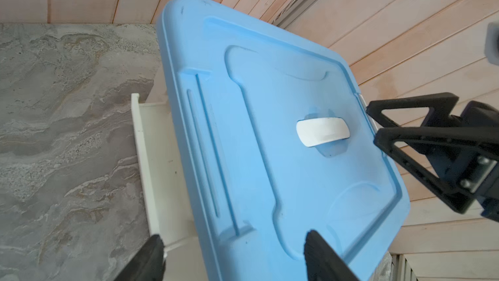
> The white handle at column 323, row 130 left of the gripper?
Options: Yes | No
No
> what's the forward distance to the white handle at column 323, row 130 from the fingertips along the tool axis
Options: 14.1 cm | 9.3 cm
14.1 cm
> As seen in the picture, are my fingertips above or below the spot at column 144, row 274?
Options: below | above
above
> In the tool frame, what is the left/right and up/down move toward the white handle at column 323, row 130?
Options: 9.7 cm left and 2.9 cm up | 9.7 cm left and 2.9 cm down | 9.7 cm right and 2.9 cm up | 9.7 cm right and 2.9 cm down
9.7 cm right and 2.9 cm down
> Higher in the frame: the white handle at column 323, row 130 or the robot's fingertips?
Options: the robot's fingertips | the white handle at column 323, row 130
the white handle at column 323, row 130
